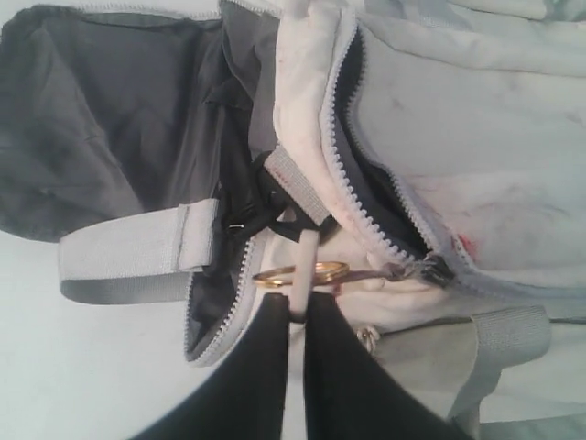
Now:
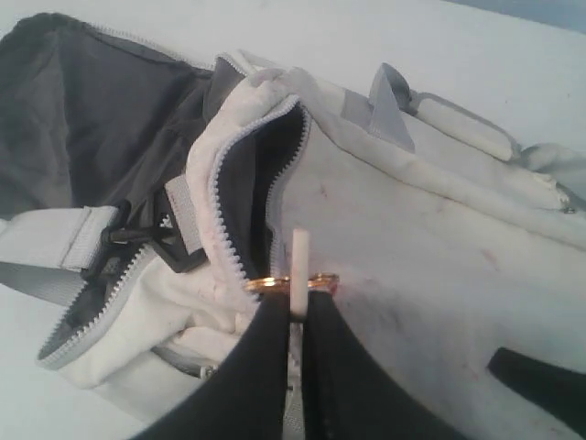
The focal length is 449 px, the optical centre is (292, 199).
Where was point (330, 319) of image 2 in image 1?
on the gripper
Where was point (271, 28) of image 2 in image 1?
out of view
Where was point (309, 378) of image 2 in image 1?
on the gripper
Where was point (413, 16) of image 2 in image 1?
out of view
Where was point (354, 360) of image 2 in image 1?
on the gripper
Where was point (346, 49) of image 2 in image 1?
out of view
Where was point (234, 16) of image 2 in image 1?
out of view
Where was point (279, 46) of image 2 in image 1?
out of view
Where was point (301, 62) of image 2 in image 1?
out of view
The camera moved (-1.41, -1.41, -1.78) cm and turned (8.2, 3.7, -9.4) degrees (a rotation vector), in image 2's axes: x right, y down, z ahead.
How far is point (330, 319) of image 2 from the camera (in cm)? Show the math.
Match in image 1: it moves with the camera, so can't triangulate
Depth: about 9.8 cm
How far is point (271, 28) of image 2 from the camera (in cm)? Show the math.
Match in image 1: out of view, so can't triangulate
Depth: about 49.9 cm
